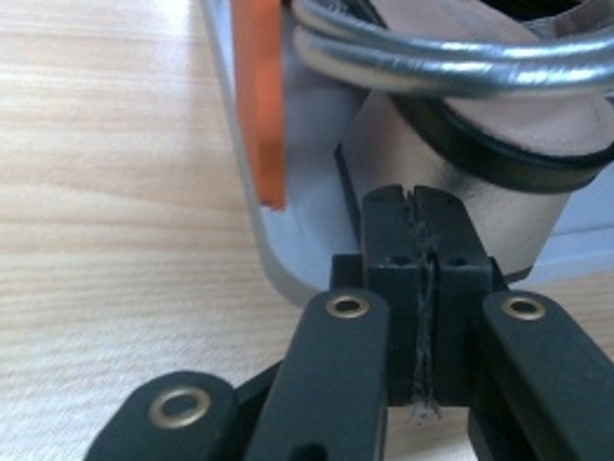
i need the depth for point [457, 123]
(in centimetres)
9 cm

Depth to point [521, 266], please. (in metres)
0.12 m

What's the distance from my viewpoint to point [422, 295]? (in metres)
0.08 m

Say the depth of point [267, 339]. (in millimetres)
131 mm

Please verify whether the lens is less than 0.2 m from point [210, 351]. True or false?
True

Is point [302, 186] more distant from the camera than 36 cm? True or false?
False

